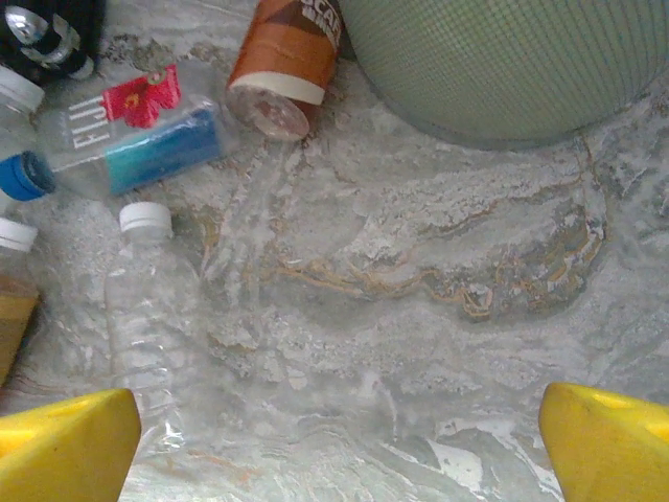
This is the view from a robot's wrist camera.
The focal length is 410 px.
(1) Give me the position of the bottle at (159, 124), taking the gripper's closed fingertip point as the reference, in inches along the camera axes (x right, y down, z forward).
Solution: (-4.3, -4.4, 6.0)
